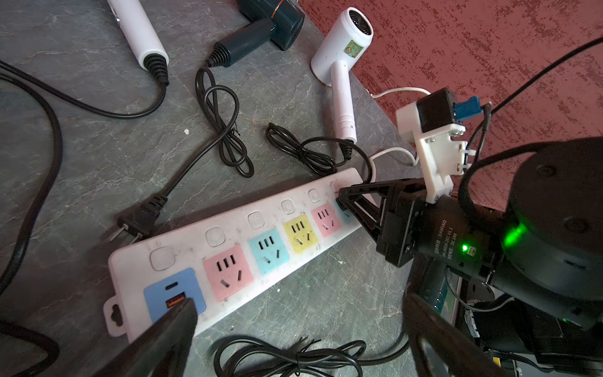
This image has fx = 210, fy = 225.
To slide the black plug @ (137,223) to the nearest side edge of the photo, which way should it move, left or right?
Left.

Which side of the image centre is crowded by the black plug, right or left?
Left.

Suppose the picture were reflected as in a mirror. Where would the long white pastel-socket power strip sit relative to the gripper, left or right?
Right.

